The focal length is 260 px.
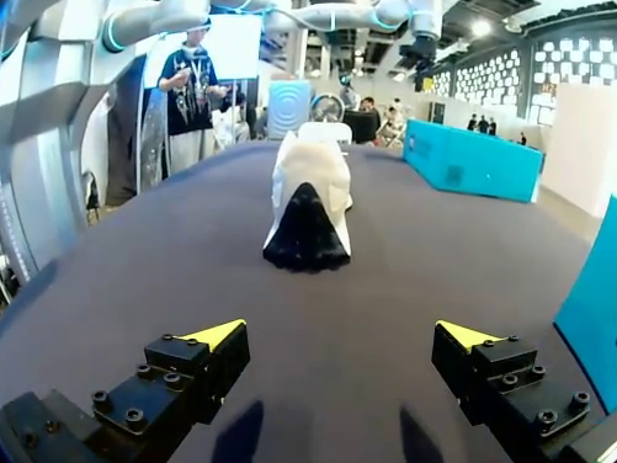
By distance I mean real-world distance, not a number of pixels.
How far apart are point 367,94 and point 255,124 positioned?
3837 mm

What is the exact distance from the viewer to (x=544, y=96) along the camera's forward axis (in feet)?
11.11

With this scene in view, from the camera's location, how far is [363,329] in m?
0.19

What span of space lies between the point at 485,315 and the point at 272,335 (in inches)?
7.47

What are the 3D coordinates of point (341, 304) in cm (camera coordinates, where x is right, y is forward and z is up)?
(2.8, 21.6, -6.3)

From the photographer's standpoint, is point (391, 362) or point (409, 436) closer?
point (409, 436)

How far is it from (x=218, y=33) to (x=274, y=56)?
3769 mm

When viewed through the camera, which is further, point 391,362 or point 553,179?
point 553,179

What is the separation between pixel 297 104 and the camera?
316.1 cm

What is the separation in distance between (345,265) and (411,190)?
0.32 metres

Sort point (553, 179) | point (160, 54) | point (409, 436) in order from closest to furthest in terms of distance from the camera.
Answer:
point (409, 436) < point (160, 54) < point (553, 179)

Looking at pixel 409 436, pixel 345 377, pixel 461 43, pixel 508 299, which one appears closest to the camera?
pixel 409 436

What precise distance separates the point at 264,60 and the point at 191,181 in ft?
17.95

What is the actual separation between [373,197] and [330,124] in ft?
5.87

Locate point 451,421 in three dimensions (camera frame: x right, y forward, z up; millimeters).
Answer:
(84, 110, -120)

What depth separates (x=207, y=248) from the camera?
0.29 metres

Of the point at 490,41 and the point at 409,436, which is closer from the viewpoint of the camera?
the point at 409,436

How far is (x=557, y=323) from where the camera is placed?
6.06 inches

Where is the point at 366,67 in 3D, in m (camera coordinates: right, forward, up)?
(1.569, 6.461, 4.907)

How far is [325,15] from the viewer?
647 millimetres

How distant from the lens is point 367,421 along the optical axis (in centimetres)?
12.1

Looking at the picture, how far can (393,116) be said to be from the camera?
5861mm

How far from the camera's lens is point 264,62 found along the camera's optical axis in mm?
4638
